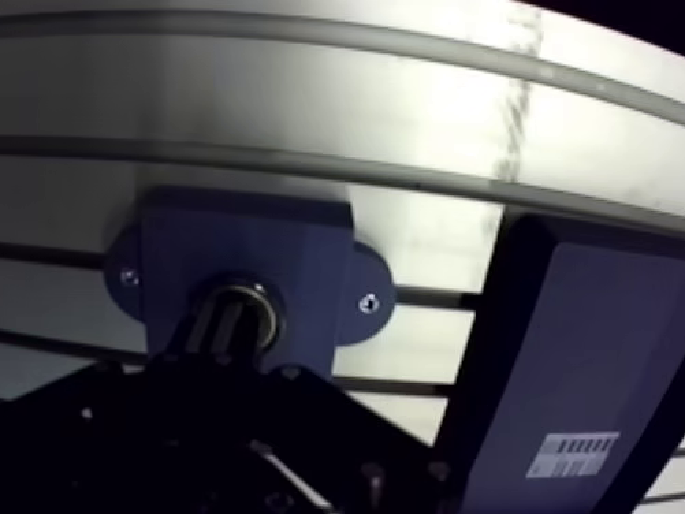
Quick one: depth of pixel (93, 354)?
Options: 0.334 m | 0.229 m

0.229 m

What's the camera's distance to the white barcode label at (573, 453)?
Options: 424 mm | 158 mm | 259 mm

259 mm

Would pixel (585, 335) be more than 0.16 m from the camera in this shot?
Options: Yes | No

Yes

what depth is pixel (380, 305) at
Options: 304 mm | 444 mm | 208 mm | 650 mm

208 mm

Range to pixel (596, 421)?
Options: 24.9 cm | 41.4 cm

24.9 cm

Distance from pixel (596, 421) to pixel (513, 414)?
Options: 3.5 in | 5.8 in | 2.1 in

2.1 in

